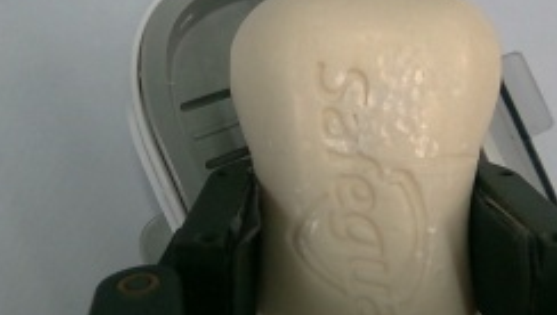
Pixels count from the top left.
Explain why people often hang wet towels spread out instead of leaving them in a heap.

Spreading a towel out lets air reach more of it, so it dries faster and is less likely to smell musty.

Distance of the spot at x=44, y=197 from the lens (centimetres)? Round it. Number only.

17

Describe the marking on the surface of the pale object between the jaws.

Engraved brand lettering and a curved outline

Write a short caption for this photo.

Gripper grasping a cream soap bar

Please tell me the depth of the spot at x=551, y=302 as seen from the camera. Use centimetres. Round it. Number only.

7

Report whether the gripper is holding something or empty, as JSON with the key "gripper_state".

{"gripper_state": "holding something"}

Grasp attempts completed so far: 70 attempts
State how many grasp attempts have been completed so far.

70 attempts

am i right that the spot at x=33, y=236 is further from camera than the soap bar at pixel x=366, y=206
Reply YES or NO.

YES

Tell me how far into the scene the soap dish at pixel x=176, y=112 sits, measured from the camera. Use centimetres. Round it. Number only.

12

